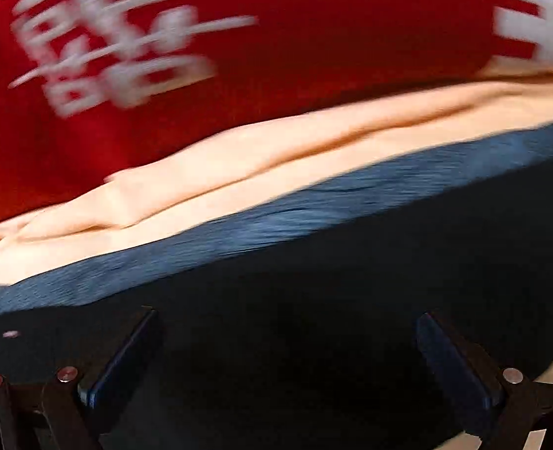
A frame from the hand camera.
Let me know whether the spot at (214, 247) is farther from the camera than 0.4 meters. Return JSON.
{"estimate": false}
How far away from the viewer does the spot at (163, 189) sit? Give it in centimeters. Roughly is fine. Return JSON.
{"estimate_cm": 24}
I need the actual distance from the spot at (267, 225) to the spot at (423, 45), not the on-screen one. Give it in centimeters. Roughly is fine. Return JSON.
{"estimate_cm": 16}
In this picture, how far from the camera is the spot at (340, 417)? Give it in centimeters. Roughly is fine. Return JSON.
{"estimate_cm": 14}
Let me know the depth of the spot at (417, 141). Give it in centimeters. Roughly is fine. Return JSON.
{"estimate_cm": 21}
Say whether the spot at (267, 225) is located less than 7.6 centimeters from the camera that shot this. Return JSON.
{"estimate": false}
